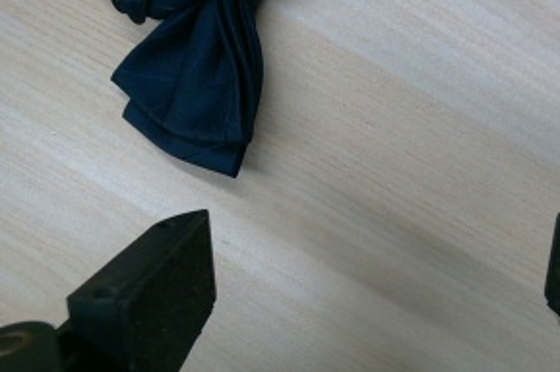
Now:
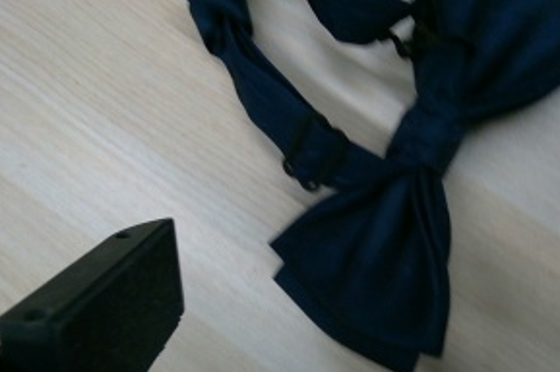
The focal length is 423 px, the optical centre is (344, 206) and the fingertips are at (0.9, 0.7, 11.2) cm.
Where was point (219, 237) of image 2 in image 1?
[75, 88]
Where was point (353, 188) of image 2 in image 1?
[173, 15]
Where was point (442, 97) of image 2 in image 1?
out of view
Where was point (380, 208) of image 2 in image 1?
[197, 34]
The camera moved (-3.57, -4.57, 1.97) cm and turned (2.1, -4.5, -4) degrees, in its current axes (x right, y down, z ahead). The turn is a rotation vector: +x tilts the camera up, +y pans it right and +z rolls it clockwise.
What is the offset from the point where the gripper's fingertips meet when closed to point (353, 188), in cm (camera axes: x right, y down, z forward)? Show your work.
In image 1: (173, 15)
Lens distortion: small
Without the rotation = (173, 15) rotated by (-2.1, 4.5, 4) degrees = (225, 28)
Shift in y = 28 − 188 = -160 px
Pixels from centre = 28 − 206 = -178 px
Depth = (focal length × move down − pixels from centre × move ahead) / shift = (423 × (-4.57) − (-178) × 1.97) / (-160) = (-1933.11 − (-350.66)) / (-160) = -1582.45 / (-160) = 9.9 cm
Right of the camera = (x − centre x) × depth / focal length = (353 − 344) × 9.9 / 423 = 0.2 cm
Down from the camera = (y − centre y) × depth / focal length = (188 − 206) × 9.9 / 423 = -0.4 cm
From the fingertips = (right, down, depth) − fingertips = (0.2, -0.4, 9.9) − (0.9, 0.7, 11.2) = (-0.7, -1.1, -1.3) cm
Between the fingers? maybe
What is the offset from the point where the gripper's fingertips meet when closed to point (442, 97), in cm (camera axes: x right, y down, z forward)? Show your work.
In image 1: out of view, so can't triangulate
Depth ≈ 11.8 cm
Right of the camera = (x − centre x) × depth / focal length = (442 − 344) × 11.8 / 423 = 2.7 cm
Down from the camera = (y − centre y) × depth / focal length = (97 − 206) × 11.8 / 423 = -3.0 cm
From the fingertips = (right, down, depth) − fingertips = (2.7, -3.0, 11.8) − (0.9, 0.7, 11.2) = (1.8, -3.7, 0.6) cm
Between the fingers? no
